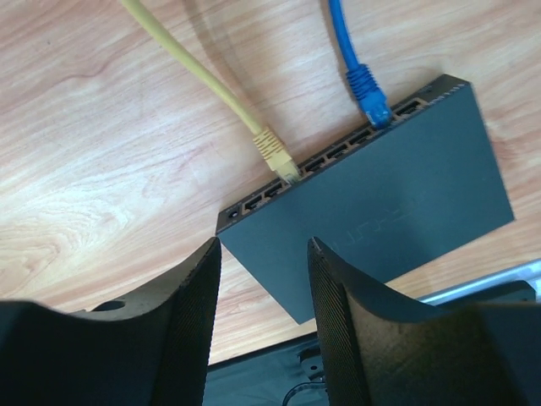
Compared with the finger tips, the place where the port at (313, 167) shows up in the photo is higher.
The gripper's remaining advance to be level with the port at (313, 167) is 60 millimeters.
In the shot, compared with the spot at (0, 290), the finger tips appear higher.
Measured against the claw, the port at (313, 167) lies right.
